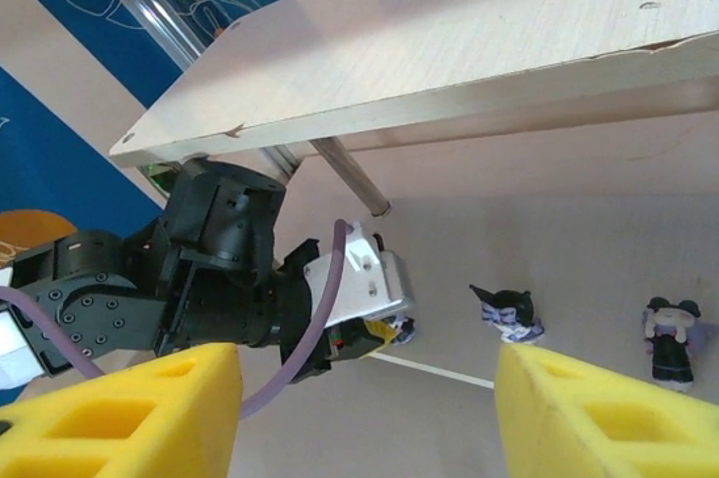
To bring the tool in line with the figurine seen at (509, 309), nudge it right.
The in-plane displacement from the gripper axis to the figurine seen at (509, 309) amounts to 10.9 cm right and 19.0 cm down.
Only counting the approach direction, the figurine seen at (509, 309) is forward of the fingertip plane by 24.2 cm.
